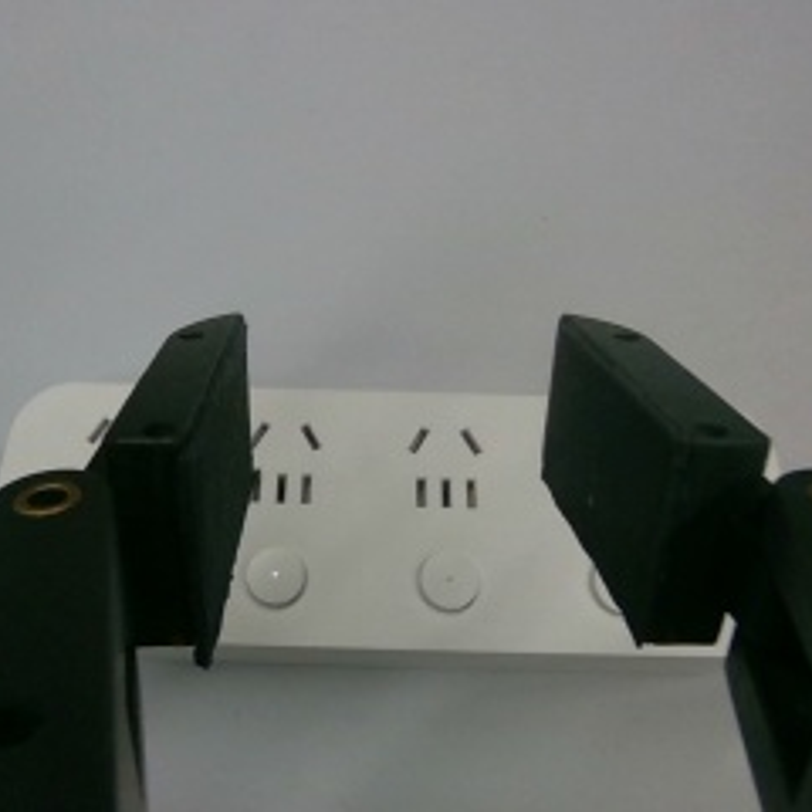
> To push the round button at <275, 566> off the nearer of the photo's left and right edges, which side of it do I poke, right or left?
Right.
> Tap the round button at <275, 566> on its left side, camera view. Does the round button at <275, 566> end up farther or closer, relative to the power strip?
Closer.
